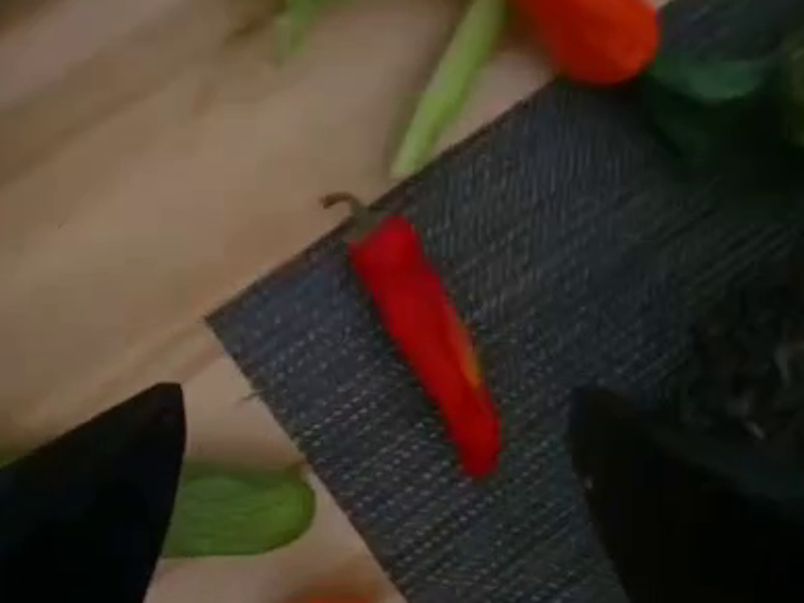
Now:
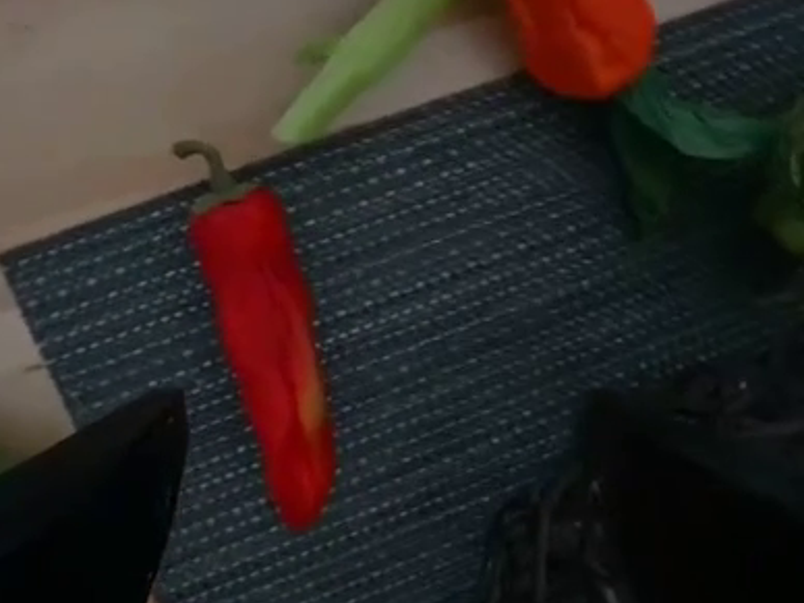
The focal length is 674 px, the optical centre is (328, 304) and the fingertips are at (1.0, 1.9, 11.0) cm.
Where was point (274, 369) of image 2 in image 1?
[439, 350]
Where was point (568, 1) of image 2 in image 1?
[582, 13]
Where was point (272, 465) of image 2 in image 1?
[454, 426]
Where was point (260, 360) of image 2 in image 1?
[427, 345]
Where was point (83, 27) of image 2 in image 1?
[233, 133]
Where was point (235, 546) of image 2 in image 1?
[433, 505]
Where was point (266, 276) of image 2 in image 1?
[415, 280]
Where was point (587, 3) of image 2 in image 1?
[597, 10]
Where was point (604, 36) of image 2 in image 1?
[617, 30]
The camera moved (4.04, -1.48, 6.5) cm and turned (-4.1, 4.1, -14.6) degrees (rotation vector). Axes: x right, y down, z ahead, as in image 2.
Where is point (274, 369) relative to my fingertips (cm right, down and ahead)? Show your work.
Match in image 1: (439, 350)
Lens distortion: small
With the camera's turn undone = (439, 350) rotated by (4.1, -4.1, 14.6) degrees = (381, 322)
Shift in x = 381 − 274 = 107 px
Pixels from centre = 381 − 328 = 53 px
Depth = (focal length × move right − pixels from centre × move ahead) ÷ shift = (674 × 4.04 − 53 × 6.5) ÷ 107 = (2722.96 − 344.5) ÷ 107 = 2378.46 ÷ 107 = 22.2 cm
Right of the camera = (x − centre x) × depth ÷ focal length = (274 − 328) × 22.2 ÷ 674 = -1.8 cm
Down from the camera = (y − centre y) × depth ÷ focal length = (369 − 304) × 22.2 ÷ 674 = 2.1 cm
From the fingertips = (right, down, depth) − fingertips = (-1.8, 2.1, 22.2) − (1.0, 1.9, 11.0) = (-2.8, 0.2, 11.2) cm
Between the fingers? no
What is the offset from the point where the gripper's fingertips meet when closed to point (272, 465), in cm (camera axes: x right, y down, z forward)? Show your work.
Match in image 1: (454, 426)
Lens distortion: small
With the camera's turn undone = (454, 426) rotated by (4.1, -4.1, 14.6) degrees = (376, 397)
Shift in x = 376 − 272 = 104 px
Pixels from centre = 376 − 328 = 48 px
Depth = (focal length × move right − pixels from centre × move ahead) ÷ shift = (674 × 4.04 − 48 × 6.5) ÷ 104 = (2722.96 − 312) ÷ 104 = 2410.96 ÷ 104 = 23.2 cm
Right of the camera = (x − centre x) × depth ÷ focal length = (272 − 328) × 23.2 ÷ 674 = -1.9 cm
Down from the camera = (y − centre y) × depth ÷ focal length = (465 − 304) × 23.2 ÷ 674 = 5.5 cm
From the fingertips = (right, down, depth) − fingertips = (-1.9, 5.5, 23.2) − (1.0, 1.9, 11.0) = (-2.9, 3.6, 12.2) cm
Between the fingers? no
